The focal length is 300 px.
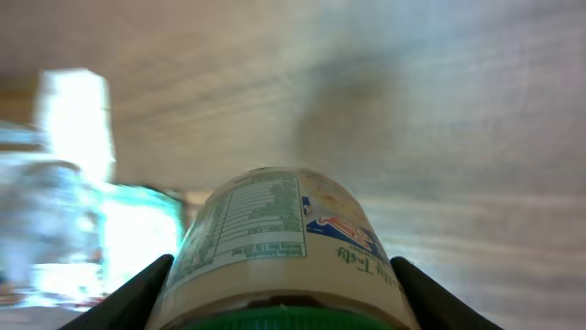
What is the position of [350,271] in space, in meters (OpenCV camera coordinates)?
(0.013, 0.024, 0.066)

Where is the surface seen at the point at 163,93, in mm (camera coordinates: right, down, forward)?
(-98, -54, 227)

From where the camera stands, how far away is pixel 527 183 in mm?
181

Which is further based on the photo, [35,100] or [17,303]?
[17,303]

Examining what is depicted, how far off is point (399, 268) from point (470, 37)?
15.2 cm

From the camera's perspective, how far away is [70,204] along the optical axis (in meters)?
0.26

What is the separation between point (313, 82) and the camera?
0.647 feet

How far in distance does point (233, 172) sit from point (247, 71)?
0.250 feet

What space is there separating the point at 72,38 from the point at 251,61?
0.503 ft

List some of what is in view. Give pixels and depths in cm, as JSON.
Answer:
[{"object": "cylindrical labelled bottle", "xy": [274, 239], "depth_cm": 7.1}]

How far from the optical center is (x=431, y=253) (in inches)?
8.21

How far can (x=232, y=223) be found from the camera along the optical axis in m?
0.08

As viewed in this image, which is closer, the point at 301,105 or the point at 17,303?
the point at 301,105

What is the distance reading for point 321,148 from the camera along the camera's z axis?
0.21m

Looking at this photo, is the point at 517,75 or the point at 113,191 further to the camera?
the point at 113,191

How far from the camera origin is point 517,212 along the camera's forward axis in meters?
0.19

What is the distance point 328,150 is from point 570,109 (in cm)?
13.9

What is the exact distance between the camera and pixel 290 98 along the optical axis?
20.4 cm
